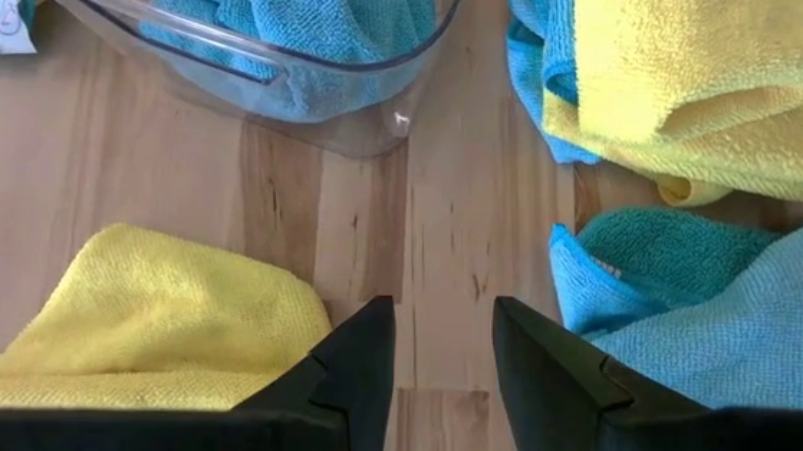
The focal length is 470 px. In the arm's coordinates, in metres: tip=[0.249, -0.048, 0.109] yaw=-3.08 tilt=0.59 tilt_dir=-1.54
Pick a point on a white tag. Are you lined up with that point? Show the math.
White tag: at (9, 29)
Spot straight below the gripper: (424, 338)
Error right in the image: about -0.205 m
Error up in the image: about 0.148 m
Image right, in the arm's axes = (cos(yaw), sin(yaw)) = (cos(-3.08), sin(-3.08)) = (-0.998, -0.062)
Image up, in the arm's axes = (-sin(yaw), cos(yaw)) = (0.062, -0.998)
Move = error right * image right + error up * image up = -0.205 * (-0.998, -0.062) + 0.148 * (0.062, -0.998) = (0.214, -0.135) m
New position = tip + move = (0.249, -0.048) + (0.214, -0.135) = (0.463, -0.183) m
Length of the move = sqrt(0.214^2 + (-0.135)^2) = 0.253 m
Lined up (within 0.02 m)? 0.253 >= 0.02, so no
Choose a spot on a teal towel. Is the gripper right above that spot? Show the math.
Teal towel: at (730, 313)
Spot straight below the gripper: (424, 338)
Error right in the image: about 0.110 m
Error up in the image: about 0.006 m
Image right, in the arm's axes = (cos(yaw), sin(yaw)) = (cos(-3.08), sin(-3.08)) = (-0.998, -0.062)
Image up, in the arm's axes = (-sin(yaw), cos(yaw)) = (0.062, -0.998)
Move = error right * image right + error up * image up = 0.110 * (-0.998, -0.062) + 0.006 * (0.062, -0.998) = (-0.109, -0.013) m
New position = tip + move = (0.249, -0.048) + (-0.109, -0.013) = (0.140, -0.061) m
Length of the move = sqrt((-0.109)^2 + (-0.013)^2) = 0.110 m
Lined up (within 0.02 m)? 0.110 >= 0.02, so no
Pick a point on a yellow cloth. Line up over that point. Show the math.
Yellow cloth: at (721, 56)
Spot straight below the gripper: (424, 338)
Error right in the image: about 0.100 m
Error up in the image: about 0.092 m
Image right, in the arm's axes = (cos(yaw), sin(yaw)) = (cos(-3.08), sin(-3.08)) = (-0.998, -0.062)
Image up, in the arm's axes = (-sin(yaw), cos(yaw)) = (0.062, -0.998)
Move = error right * image right + error up * image up = 0.100 * (-0.998, -0.062) + 0.092 * (0.062, -0.998) = (-0.094, -0.098) m
New position = tip + move = (0.249, -0.048) + (-0.094, -0.098) = (0.155, -0.146) m
Length of the move = sqrt((-0.094)^2 + (-0.098)^2) = 0.136 m
Lined up before moving (within 0.02 m)? 0.136 >= 0.02, so no
